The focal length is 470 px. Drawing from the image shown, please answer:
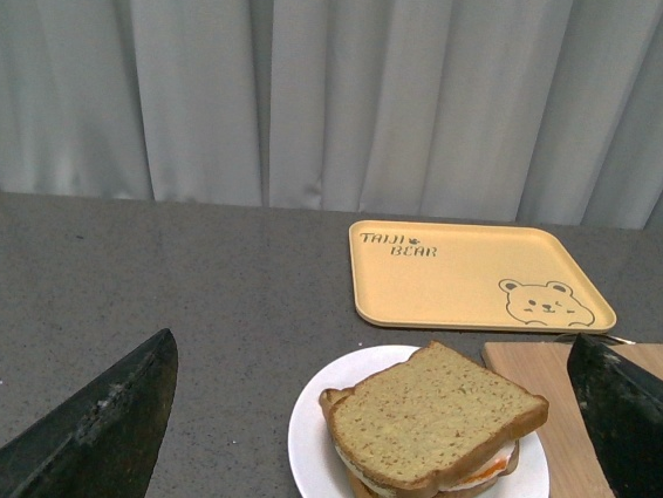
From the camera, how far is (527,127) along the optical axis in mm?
682

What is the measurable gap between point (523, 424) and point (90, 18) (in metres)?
0.674

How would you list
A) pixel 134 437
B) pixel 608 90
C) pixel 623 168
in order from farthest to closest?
pixel 623 168 > pixel 608 90 > pixel 134 437

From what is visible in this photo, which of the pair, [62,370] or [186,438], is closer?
[186,438]

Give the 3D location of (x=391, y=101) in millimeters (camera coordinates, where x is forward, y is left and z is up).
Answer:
(642, -82, 200)

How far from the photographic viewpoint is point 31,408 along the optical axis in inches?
15.70

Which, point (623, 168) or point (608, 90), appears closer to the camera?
point (608, 90)

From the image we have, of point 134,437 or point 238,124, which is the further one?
point 238,124

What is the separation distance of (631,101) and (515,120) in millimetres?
177

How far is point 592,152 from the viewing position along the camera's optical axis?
700mm

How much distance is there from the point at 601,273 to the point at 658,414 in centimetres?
66.5

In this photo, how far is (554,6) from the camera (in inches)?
23.30

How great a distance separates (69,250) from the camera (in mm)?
616

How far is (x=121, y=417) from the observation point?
0.075m

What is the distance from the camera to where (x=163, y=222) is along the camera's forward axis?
69.4cm

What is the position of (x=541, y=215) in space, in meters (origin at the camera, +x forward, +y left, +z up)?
(0.776, -0.348, 0.056)

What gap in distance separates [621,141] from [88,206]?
82.5 cm

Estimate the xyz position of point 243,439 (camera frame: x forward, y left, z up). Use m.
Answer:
(0.385, 0.074, -0.160)

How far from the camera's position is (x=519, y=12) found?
0.594 metres

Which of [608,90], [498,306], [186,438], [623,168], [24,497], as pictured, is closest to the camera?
[24,497]

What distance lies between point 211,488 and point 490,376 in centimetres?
23.2

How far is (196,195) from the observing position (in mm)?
749

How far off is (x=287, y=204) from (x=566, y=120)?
1.427ft
